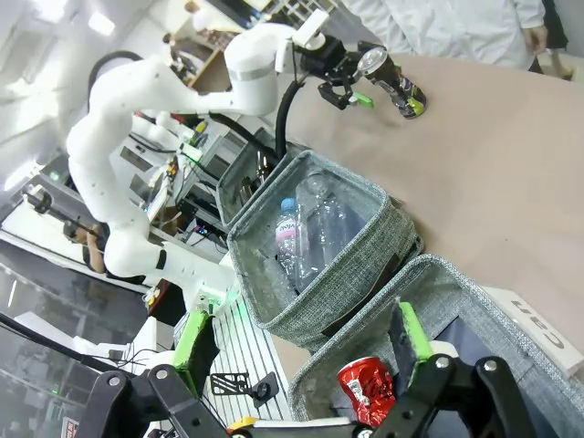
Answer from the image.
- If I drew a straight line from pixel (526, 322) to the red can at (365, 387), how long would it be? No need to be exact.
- Straight line: 6 inches.
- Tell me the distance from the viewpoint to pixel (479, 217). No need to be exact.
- Its depth is about 14 inches.
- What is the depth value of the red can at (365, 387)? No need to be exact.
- 12 inches from the camera.
